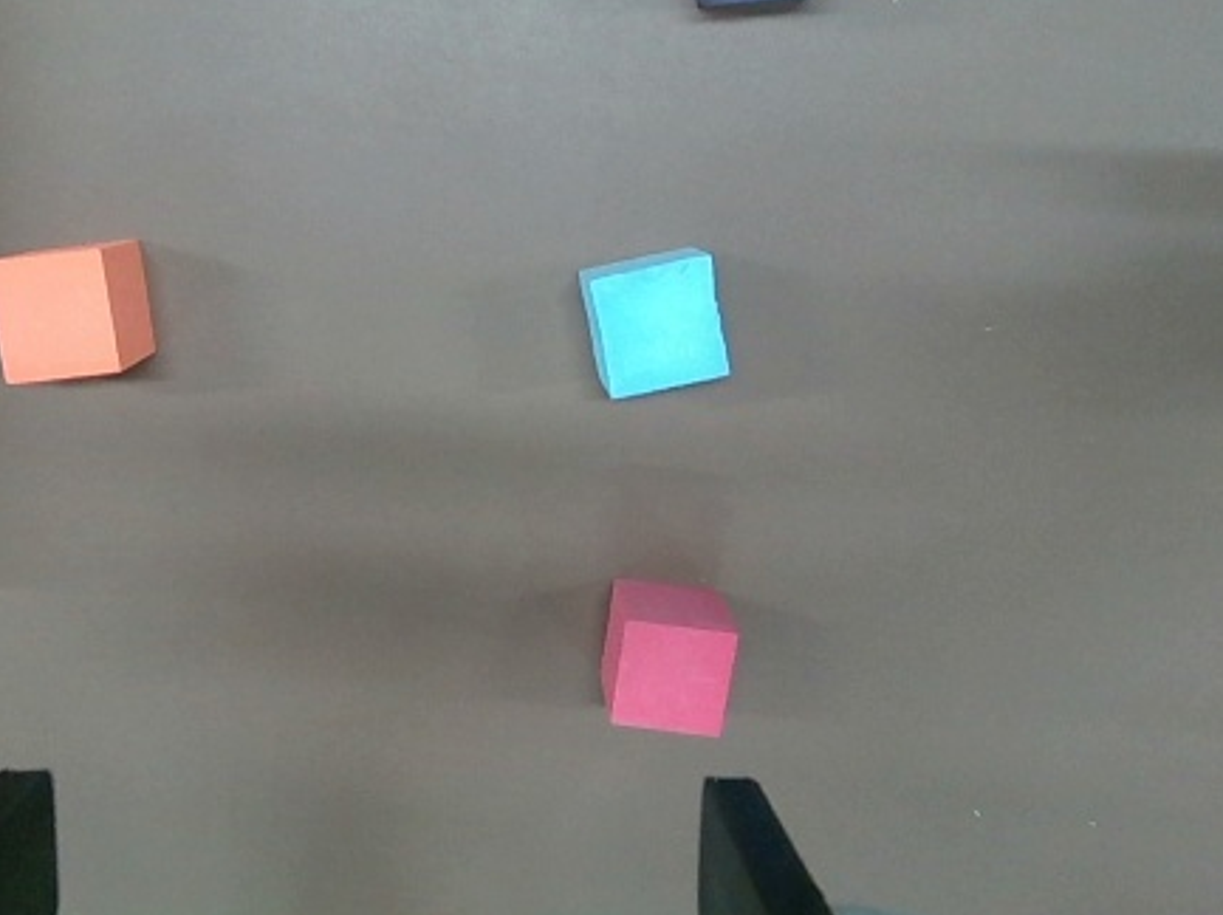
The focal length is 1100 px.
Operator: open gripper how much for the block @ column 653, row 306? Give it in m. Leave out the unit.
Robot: 0.062
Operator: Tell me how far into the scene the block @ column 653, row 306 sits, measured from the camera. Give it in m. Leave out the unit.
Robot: 0.522
